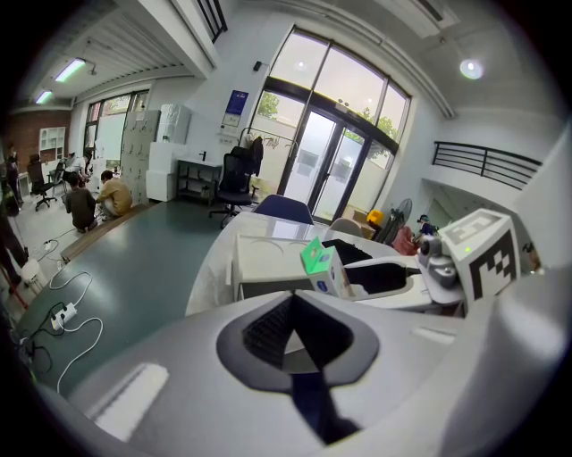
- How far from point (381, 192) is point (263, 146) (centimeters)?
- 285 centimeters
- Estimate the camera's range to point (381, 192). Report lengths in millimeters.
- 2855 millimeters
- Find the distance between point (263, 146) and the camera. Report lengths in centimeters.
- 211 centimeters
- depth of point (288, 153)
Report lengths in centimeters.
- 238 centimeters
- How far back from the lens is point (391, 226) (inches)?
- 98 inches
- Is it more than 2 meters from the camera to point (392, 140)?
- yes
